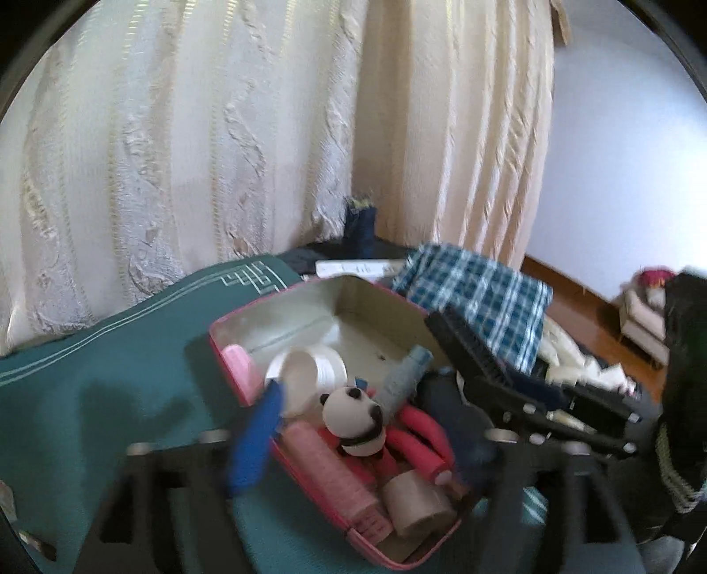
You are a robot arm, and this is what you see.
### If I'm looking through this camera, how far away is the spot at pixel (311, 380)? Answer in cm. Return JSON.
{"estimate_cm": 17.7}

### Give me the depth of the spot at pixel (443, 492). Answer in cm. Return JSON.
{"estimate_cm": 13.9}

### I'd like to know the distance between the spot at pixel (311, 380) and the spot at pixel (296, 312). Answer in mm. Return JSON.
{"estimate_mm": 135}

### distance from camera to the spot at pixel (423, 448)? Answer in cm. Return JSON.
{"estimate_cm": 15.5}

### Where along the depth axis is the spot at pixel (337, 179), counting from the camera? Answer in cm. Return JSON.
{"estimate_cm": 45.4}

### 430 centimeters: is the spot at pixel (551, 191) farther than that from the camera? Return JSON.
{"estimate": false}

